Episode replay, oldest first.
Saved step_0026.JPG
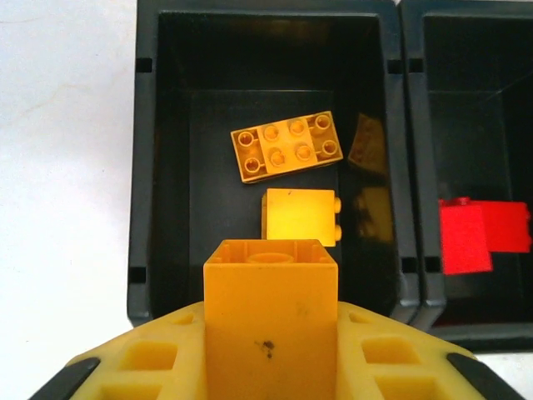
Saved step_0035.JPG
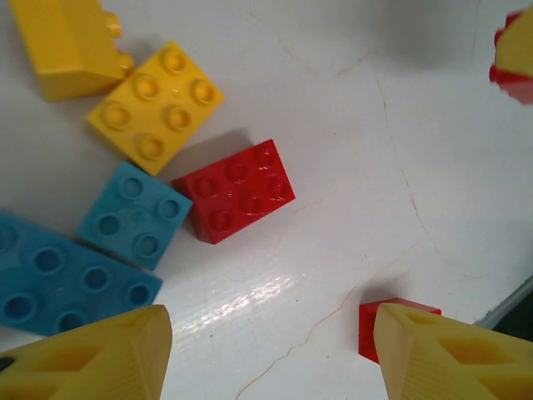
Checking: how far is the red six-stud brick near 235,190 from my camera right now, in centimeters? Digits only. 14.5
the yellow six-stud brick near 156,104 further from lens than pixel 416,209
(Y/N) N
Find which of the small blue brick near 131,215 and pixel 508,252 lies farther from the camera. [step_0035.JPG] pixel 508,252
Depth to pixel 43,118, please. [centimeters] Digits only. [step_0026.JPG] 21.5
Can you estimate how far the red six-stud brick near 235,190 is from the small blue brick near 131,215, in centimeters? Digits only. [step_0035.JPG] 4.4
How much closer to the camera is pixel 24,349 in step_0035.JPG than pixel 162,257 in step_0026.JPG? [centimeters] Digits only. 8.2
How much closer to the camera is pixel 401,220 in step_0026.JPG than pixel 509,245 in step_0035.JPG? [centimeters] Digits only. 16.9
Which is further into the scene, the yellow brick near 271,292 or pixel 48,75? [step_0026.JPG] pixel 48,75
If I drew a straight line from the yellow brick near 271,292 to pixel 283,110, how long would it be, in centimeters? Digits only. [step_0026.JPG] 16.9
